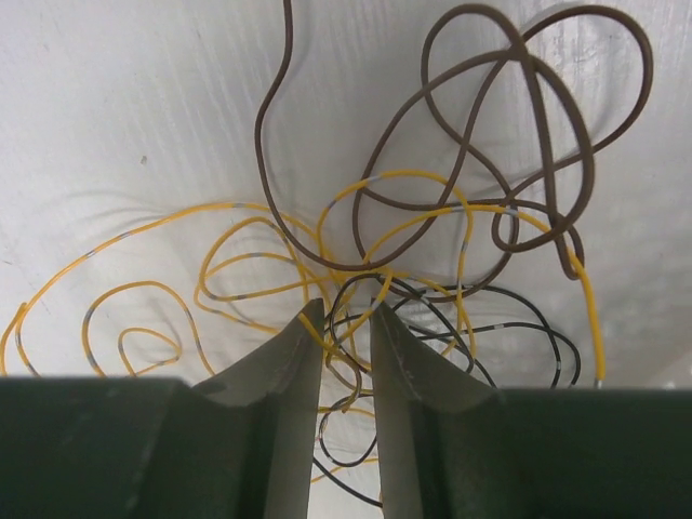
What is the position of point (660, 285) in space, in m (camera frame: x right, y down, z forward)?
(0.102, 0.010, 0.136)

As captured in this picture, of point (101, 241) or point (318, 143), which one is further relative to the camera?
point (101, 241)

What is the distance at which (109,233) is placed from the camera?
0.17 m

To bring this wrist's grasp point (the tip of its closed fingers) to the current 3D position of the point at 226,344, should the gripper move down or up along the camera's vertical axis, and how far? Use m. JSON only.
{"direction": "down", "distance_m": 0.023}

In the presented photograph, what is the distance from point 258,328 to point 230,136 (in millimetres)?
81

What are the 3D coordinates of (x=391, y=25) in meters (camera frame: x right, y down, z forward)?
(0.012, -0.065, 0.118)

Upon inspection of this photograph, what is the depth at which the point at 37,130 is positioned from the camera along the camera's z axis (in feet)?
0.52

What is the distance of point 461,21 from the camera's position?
0.11 meters

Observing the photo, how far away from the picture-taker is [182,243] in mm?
170

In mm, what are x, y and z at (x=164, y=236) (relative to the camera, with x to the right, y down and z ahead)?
(-74, -8, 170)

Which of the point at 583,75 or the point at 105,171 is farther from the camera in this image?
the point at 105,171

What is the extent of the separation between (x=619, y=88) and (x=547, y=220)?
40 millimetres

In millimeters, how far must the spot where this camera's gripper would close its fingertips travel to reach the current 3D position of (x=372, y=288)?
14

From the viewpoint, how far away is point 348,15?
0.395 ft

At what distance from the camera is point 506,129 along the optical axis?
123 millimetres

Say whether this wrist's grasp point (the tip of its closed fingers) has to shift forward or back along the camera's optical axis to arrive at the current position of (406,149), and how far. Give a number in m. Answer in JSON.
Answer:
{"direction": "back", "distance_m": 0.018}

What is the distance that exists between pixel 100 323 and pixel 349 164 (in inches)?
5.97

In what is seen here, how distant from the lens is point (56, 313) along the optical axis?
0.674ft

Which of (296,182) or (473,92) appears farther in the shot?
(296,182)

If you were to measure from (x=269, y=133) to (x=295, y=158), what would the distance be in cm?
1.2

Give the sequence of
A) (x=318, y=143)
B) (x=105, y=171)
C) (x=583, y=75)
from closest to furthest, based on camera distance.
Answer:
(x=583, y=75) < (x=318, y=143) < (x=105, y=171)

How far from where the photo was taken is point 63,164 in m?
0.16

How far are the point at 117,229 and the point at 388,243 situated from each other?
11.4 cm

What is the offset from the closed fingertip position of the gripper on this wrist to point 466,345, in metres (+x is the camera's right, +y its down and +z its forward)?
(0.047, 0.017, 0.012)

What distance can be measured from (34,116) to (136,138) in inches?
1.66

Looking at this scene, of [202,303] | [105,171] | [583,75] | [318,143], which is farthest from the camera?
[202,303]

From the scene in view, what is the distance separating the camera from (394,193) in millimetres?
139
